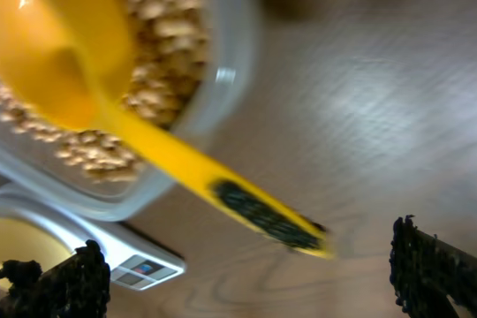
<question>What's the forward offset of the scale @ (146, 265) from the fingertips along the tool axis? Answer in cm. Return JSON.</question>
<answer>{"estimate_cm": 18.4}</answer>
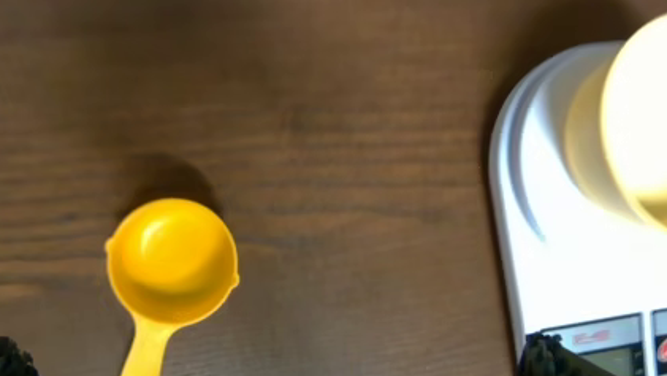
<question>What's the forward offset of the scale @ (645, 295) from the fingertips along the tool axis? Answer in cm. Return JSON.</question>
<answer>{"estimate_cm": 17.1}</answer>
